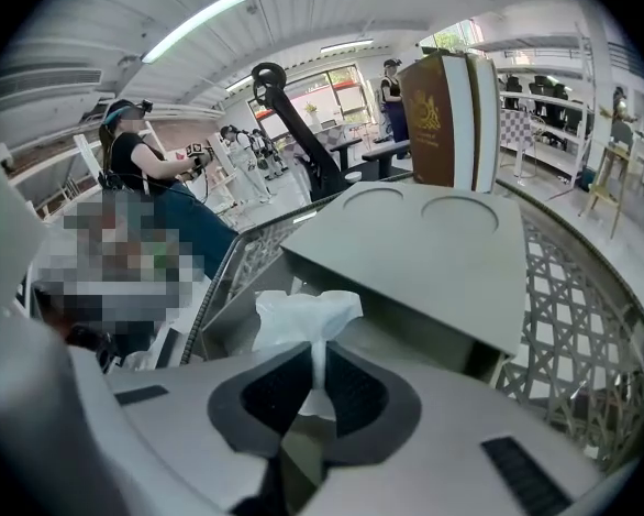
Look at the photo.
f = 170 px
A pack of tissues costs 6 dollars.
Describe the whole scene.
A gripper with black jaws holds a thin white tissue over an open grey box-like container, with a brown book standing behind it. People wearing caps are in the room beyond, along with chairs and white shelves. Part of the left side of the picture is pixelated.
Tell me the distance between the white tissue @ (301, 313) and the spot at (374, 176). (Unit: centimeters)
92.4 centimetres.
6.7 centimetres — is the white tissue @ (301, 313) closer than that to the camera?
Nope.
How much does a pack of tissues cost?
6 dollars
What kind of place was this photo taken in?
A large indoor workspace
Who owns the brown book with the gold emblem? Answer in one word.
Unknown
